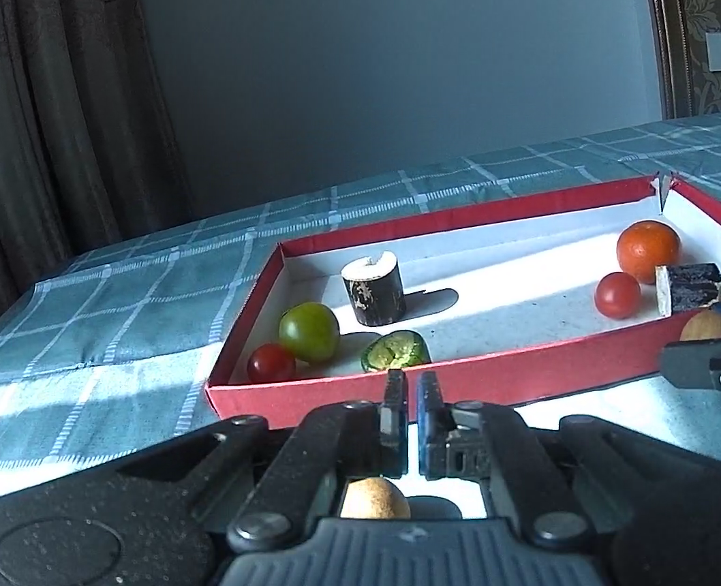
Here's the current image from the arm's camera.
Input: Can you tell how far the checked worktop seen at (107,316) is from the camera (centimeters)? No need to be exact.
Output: 43 cm
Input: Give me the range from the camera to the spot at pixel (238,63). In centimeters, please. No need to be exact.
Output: 116 cm
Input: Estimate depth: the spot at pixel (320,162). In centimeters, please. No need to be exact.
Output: 124 cm
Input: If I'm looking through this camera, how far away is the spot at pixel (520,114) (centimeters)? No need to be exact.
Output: 108 cm
